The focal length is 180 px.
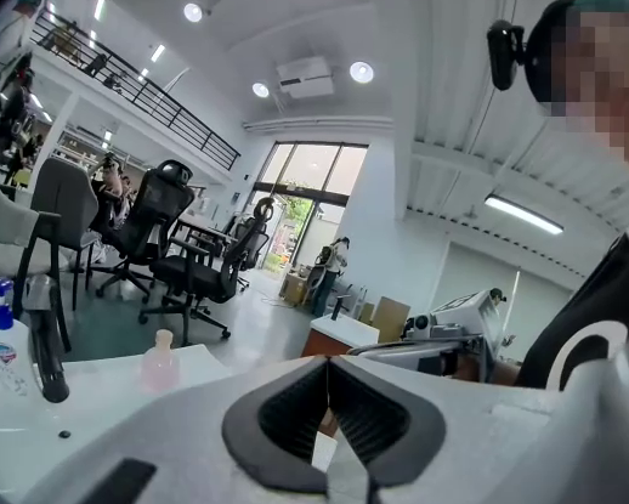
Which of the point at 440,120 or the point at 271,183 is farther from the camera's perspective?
the point at 271,183

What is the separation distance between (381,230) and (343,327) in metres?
3.111

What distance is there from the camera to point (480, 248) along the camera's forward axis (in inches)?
115.64

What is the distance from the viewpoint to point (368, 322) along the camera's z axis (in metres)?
3.515

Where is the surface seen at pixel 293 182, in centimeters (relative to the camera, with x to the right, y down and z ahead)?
(-65.6, -211.5, 546.7)

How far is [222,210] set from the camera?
603.1 centimetres

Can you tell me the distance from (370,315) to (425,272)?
143.0 cm

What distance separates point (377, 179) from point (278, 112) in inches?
170.03

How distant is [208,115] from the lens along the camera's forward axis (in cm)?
454.7

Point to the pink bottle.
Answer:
(160,361)

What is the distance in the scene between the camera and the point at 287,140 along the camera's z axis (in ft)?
19.025

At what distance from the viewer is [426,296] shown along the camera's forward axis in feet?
10.535

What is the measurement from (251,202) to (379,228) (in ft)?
13.768

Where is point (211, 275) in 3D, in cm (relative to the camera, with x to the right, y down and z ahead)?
(-76.4, 16.2, 127.2)

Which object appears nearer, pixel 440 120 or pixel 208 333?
pixel 208 333

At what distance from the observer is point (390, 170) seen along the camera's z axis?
400.3cm

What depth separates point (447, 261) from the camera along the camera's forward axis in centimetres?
324.4

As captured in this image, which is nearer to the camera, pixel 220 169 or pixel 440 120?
pixel 440 120
